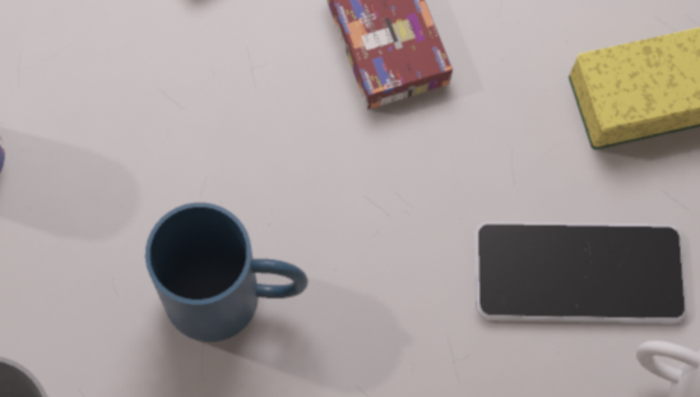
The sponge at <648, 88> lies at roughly 37.7 inches from the camera.
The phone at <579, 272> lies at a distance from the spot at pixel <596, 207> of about 2.2 inches.
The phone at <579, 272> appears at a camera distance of 37.2 inches.
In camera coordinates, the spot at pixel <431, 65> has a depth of 38.4 inches.
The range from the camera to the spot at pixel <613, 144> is 38.7 inches.
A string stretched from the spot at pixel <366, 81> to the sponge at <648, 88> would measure 8.2 inches.
